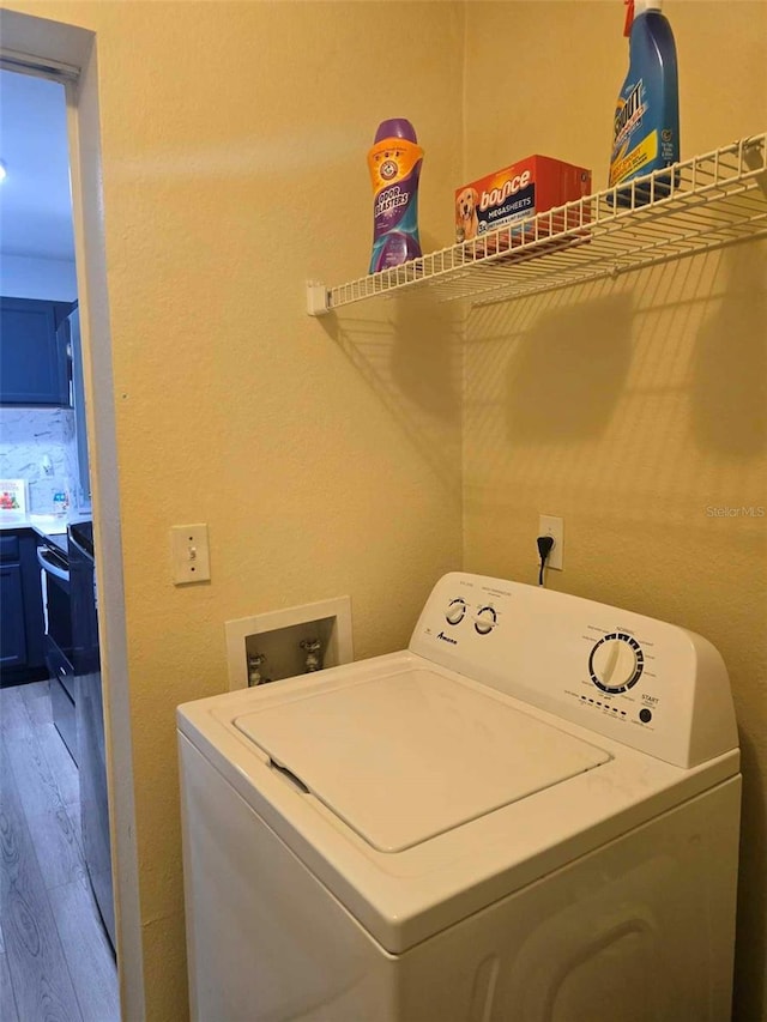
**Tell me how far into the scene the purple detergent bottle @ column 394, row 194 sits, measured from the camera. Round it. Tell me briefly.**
About 1.4 m.

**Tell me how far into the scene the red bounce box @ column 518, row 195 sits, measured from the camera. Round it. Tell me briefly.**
About 1.2 m.

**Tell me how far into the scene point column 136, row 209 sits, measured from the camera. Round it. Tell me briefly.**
About 1.3 m.

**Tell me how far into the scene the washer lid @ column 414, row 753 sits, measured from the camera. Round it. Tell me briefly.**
About 1.2 m.

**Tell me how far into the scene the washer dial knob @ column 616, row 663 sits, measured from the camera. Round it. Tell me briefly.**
About 1.2 m.

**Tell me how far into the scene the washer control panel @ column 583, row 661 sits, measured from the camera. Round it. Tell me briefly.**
About 1.3 m.

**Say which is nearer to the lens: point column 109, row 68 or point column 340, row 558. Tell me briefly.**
Closer: point column 109, row 68

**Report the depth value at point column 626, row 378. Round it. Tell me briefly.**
1.4 m from the camera.

